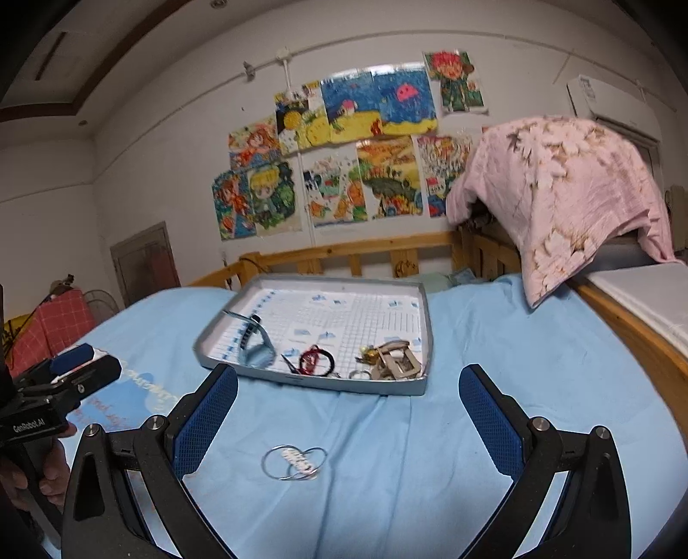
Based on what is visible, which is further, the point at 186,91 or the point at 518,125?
the point at 186,91

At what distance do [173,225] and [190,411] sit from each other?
1.731 m

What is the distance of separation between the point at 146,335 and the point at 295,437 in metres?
0.362

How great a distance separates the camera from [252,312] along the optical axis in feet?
1.547

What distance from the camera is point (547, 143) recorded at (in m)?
0.329

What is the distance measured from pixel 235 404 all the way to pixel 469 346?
1.041 ft

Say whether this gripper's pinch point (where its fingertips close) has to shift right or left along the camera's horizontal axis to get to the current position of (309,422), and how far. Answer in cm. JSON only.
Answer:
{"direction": "left", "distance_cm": 4.3}

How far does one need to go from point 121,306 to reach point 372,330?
8.089ft

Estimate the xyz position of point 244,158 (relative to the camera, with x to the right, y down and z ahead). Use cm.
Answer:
(-51.6, -67.2, 115.6)

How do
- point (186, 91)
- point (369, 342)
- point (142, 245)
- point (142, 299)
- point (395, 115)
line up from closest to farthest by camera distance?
point (369, 342)
point (395, 115)
point (186, 91)
point (142, 245)
point (142, 299)

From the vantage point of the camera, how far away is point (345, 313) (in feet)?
1.502

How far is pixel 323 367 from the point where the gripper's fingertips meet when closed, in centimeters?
23.5

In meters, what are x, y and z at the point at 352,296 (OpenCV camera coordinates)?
(0.012, 0.011, 0.507)

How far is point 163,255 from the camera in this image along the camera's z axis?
1.473 meters

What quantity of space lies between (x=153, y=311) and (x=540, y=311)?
727mm

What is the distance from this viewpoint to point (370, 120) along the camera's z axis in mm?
994

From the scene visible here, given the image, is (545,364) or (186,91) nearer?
(545,364)

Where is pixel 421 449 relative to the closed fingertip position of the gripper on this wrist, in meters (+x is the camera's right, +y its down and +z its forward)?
(0.066, 0.106, 0.070)

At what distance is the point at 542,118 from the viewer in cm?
37.6

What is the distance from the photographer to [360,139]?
103.5 cm

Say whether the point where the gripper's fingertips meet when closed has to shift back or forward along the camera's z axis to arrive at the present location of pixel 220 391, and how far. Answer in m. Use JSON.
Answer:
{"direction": "back", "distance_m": 0.041}

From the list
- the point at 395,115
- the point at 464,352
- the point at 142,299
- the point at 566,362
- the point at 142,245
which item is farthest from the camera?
the point at 142,299

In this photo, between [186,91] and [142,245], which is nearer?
[186,91]

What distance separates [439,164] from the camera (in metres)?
1.007

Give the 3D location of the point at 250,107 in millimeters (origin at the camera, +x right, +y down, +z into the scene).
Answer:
(-492, -942, 1059)

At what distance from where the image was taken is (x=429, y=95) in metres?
0.899

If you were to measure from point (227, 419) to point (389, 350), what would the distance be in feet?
0.744
